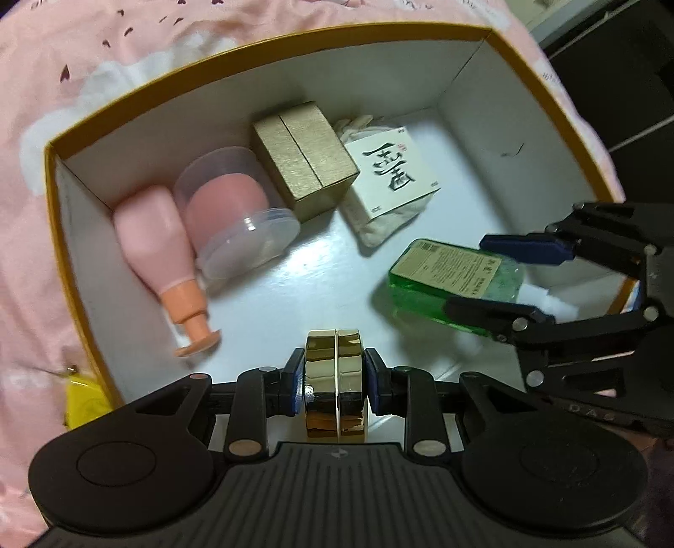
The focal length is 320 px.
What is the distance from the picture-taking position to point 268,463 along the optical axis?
0.06m

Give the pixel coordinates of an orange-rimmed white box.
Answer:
(269, 46)

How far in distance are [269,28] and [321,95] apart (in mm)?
116

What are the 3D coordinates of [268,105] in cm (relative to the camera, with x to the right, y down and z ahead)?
(-4.0, -10.0, 15.6)

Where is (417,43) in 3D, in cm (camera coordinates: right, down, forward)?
(5.2, -15.8, 16.0)

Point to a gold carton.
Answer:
[307,160]

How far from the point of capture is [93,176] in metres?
0.12

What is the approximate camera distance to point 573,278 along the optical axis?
0.21 meters

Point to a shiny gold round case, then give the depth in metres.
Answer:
(334, 371), 0.125 metres

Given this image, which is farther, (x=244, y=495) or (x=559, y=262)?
(x=559, y=262)

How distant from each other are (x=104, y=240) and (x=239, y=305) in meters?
0.10

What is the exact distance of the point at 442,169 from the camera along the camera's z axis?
0.824ft

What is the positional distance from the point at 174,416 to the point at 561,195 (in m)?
0.27

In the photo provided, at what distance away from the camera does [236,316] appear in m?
0.19

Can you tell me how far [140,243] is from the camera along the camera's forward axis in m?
0.15

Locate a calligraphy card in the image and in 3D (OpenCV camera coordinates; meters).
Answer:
(391, 168), at (0.036, -0.079, 0.208)

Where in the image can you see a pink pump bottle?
(155, 235)

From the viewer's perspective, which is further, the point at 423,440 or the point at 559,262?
the point at 559,262

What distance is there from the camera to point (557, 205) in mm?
203

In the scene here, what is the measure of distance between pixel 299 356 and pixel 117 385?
0.252 ft

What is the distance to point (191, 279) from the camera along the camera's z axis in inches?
6.62

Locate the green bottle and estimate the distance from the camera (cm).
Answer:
(446, 278), 16.6 cm

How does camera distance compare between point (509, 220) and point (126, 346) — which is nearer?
point (126, 346)
